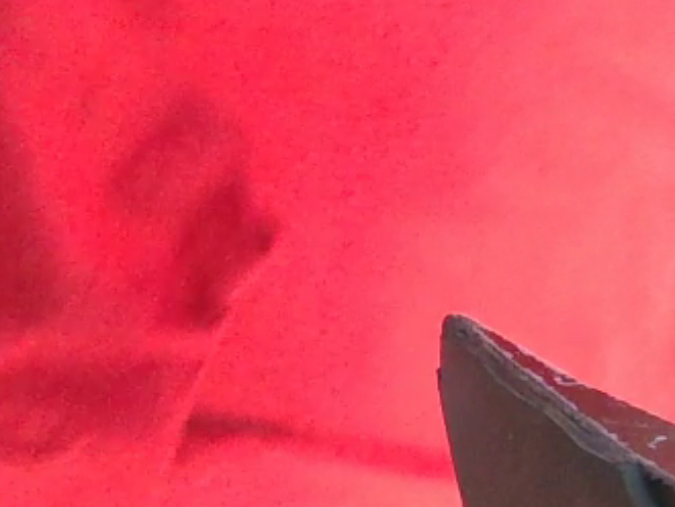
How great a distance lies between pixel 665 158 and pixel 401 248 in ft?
0.390

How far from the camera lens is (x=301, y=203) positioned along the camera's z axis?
0.242 meters

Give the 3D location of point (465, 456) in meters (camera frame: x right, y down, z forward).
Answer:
(0.021, 0.034, 0.136)

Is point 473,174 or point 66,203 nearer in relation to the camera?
point 66,203

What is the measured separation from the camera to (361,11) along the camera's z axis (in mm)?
224

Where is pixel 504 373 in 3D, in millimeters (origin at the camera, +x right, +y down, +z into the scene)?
(23, 17, 117)

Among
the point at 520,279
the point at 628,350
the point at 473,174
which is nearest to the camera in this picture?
the point at 473,174

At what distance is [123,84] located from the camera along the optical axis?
0.199 metres

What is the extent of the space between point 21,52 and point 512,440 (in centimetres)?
14.2

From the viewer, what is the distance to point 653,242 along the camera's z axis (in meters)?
0.337

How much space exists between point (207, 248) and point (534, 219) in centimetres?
12.6

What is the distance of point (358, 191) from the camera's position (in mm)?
251

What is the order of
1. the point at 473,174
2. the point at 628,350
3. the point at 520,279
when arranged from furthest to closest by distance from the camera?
the point at 628,350, the point at 520,279, the point at 473,174

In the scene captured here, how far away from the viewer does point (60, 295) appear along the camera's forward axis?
21.5cm

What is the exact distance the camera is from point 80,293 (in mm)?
218

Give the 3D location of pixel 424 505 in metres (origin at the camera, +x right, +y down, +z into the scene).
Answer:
(0.035, 0.103, 0.335)

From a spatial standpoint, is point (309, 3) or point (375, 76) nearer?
point (309, 3)

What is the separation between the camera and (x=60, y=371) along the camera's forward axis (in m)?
0.225

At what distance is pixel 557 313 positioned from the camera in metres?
0.324

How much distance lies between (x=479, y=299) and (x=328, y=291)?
66 mm

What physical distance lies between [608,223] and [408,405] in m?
0.103

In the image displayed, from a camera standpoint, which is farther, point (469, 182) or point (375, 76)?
point (469, 182)

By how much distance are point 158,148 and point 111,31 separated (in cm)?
3.4
